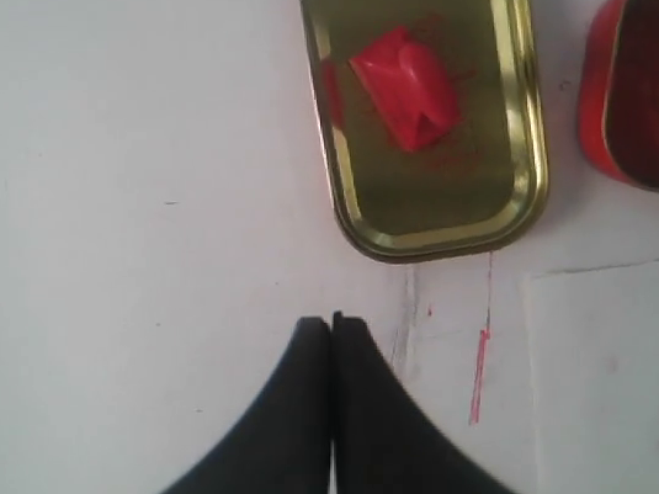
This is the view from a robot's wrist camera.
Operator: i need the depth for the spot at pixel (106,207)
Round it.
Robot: ~23 centimeters
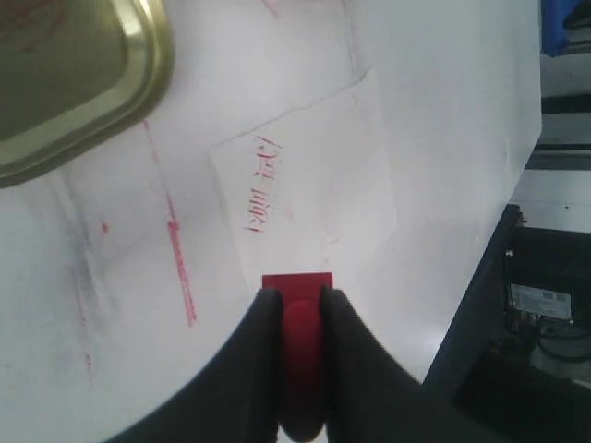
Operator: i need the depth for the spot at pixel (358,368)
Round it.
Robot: ~8 centimeters
